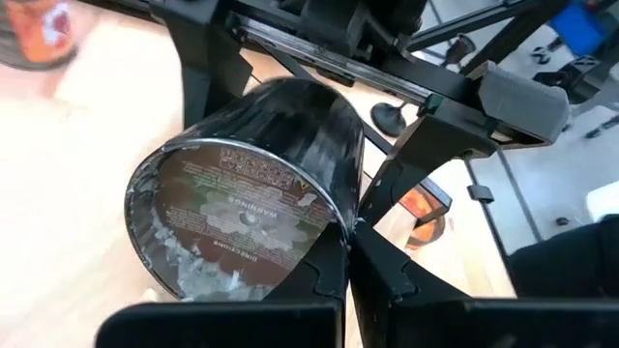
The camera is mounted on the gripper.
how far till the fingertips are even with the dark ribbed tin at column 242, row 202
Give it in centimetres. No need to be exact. About 2 cm
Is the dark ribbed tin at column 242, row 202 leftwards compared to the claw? Yes
